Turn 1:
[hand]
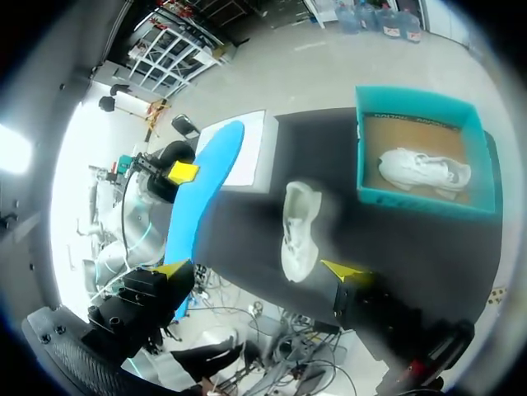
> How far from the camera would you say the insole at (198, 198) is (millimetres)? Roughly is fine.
178 mm or so.
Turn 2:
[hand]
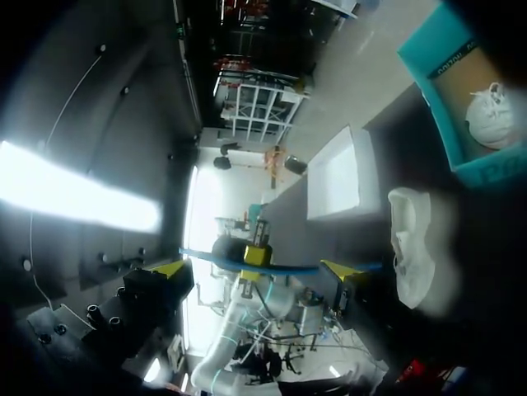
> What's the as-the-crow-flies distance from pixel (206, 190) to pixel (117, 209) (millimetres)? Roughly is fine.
2745 mm
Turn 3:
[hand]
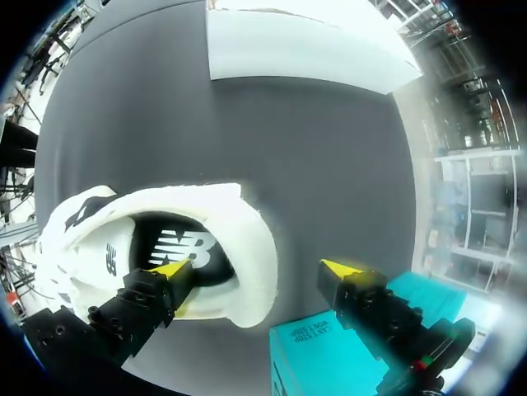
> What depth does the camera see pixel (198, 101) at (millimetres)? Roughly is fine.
Close to 158 mm.
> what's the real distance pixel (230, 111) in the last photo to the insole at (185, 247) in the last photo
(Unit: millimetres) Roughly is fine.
Close to 139 mm.
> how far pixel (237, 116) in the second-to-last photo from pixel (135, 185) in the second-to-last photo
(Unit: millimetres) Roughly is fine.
Straight line: 2855 mm.
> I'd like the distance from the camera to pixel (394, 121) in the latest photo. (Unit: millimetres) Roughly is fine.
The camera is 209 mm from pixel (394, 121) in the latest photo.
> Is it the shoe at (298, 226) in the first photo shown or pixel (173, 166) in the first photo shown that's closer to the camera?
Closer: pixel (173, 166) in the first photo shown
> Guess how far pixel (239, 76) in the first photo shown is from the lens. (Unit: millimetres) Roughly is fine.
2203 mm from the camera.
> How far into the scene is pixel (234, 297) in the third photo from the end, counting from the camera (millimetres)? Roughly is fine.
1607 mm or so.
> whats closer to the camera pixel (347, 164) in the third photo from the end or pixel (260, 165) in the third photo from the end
That would be pixel (347, 164) in the third photo from the end.
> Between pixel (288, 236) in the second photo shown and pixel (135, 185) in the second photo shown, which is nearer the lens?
The nearer one is pixel (288, 236) in the second photo shown.
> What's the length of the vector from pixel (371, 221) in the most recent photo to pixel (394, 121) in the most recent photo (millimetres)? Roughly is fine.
About 186 mm apart.
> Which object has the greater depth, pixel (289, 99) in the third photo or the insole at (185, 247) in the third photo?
The farther one is pixel (289, 99) in the third photo.
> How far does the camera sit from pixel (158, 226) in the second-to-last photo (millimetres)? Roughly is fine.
Its depth is about 4186 mm.
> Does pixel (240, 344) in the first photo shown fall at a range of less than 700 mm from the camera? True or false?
False.
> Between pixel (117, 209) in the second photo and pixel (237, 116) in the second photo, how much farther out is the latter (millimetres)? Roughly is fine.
Something like 1542 mm.
